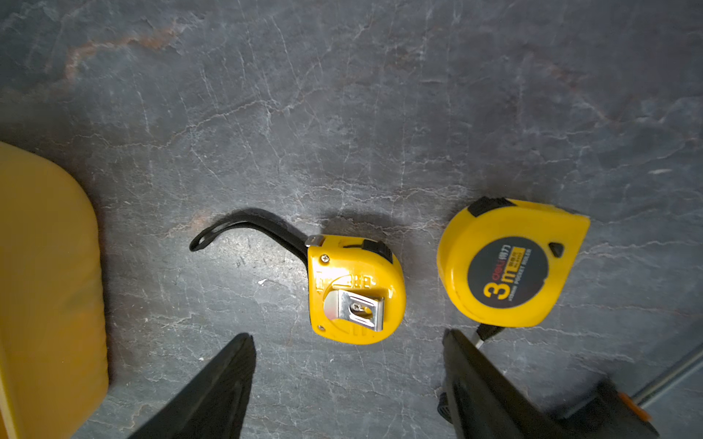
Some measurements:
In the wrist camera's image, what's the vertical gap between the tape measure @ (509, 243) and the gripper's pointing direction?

27 mm up.

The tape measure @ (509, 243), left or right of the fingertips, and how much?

Just about 72 mm to the right.

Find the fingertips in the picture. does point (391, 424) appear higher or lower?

In the picture, point (391, 424) appears lower than the fingertips.

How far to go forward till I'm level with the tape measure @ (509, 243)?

About 32 mm along the axis.

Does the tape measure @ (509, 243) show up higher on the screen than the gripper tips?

Yes.

